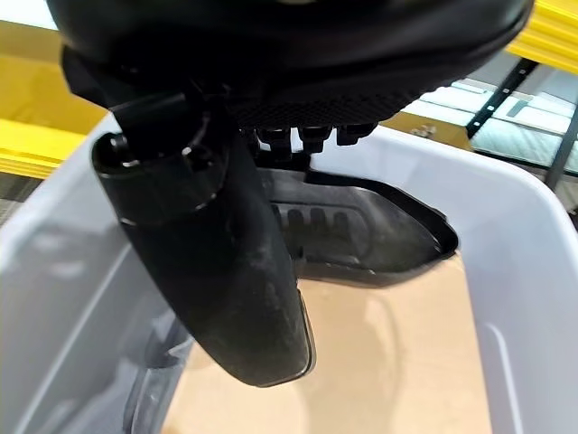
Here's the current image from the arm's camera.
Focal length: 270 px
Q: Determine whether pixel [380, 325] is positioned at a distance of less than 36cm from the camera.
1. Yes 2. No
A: 1. Yes
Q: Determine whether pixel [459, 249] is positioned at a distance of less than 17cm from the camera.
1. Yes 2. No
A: 2. No
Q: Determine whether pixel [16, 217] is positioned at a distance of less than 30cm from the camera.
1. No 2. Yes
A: 2. Yes
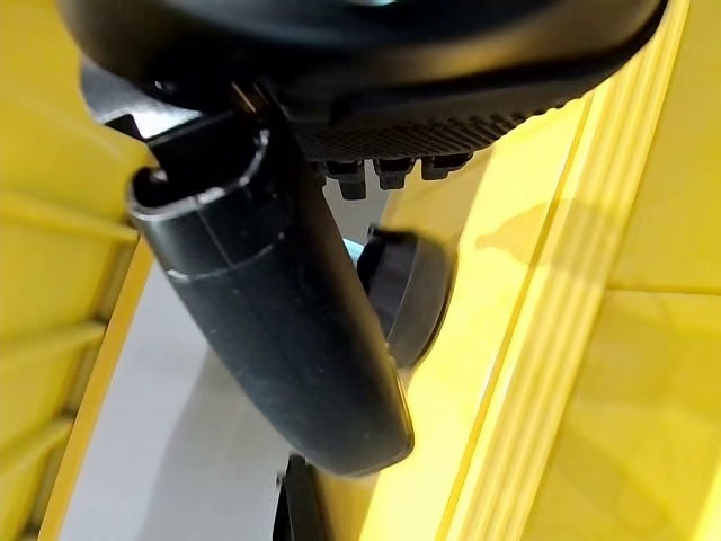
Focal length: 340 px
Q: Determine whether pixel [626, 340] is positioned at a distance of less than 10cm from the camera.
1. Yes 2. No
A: 2. No
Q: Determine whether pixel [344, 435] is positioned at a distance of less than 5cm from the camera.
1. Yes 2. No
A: 2. No
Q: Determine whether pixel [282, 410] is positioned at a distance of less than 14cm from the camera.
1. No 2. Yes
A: 2. Yes
